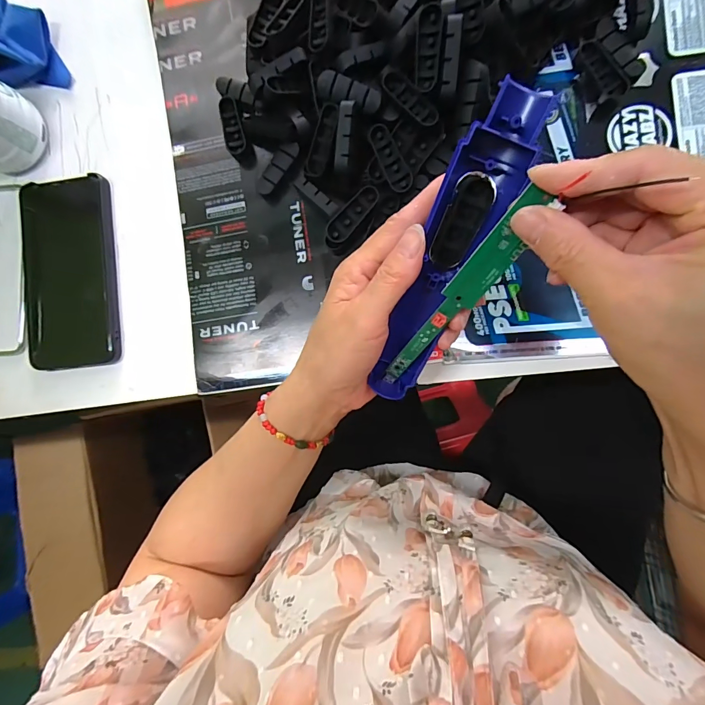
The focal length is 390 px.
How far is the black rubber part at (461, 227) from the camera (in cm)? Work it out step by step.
Edges: (484, 174), (439, 270)
True span ≈ 5.9 cm
Span in the image = √((484 − 439)² + (270 − 174)²) = 106 px
Depth = focal length × true span / span in the image = 390 × 5.9 / 106 = 21.7 cm
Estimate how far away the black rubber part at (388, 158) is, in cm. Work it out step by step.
Edges: (372, 127), (407, 191)
True span ≈ 5.3 cm
Span in the image = √((407 − 372)² + (191 − 127)²) = 73 px
Depth = focal length × true span / span in the image = 390 × 5.3 / 73 = 28.3 cm
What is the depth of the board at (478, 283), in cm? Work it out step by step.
Edges: (545, 193), (392, 383)
True span ≈ 13.6 cm
Span in the image = √((545 − 392)² + (383 − 193)²) = 244 px
Depth = focal length × true span / span in the image = 390 × 13.6 / 244 = 21.7 cm
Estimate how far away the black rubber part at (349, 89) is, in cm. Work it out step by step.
Edges: (316, 81), (379, 107)
True span ≈ 4.8 cm
Span in the image = √((379 − 316)² + (107 − 81)²) = 68 px
Depth = focal length × true span / span in the image = 390 × 4.8 / 68 = 27.5 cm
